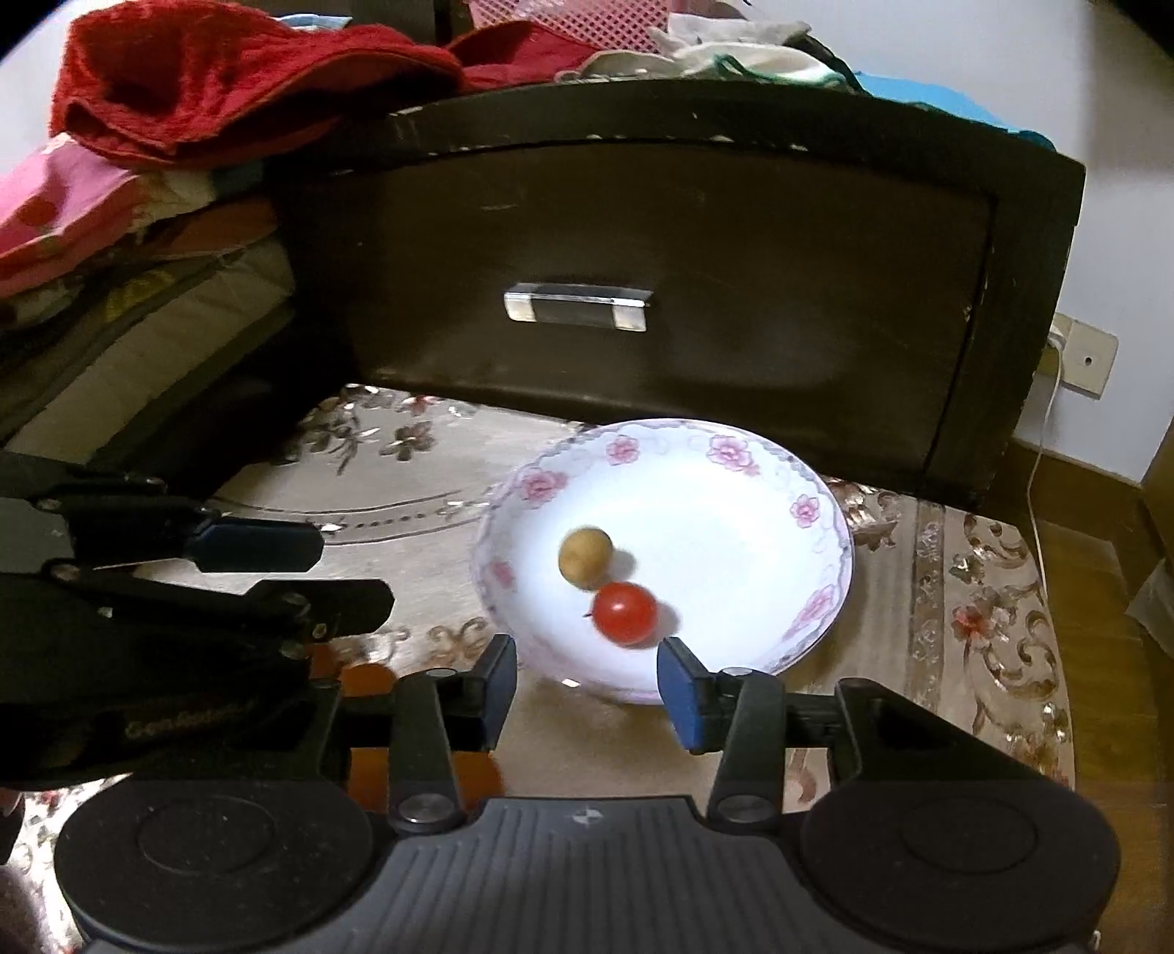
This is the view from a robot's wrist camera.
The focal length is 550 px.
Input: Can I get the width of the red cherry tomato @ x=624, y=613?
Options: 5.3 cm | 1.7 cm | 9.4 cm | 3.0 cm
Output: 3.0 cm
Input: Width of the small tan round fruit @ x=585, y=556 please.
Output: 2.5 cm
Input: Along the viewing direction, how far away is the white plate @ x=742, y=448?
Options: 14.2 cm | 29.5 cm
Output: 29.5 cm
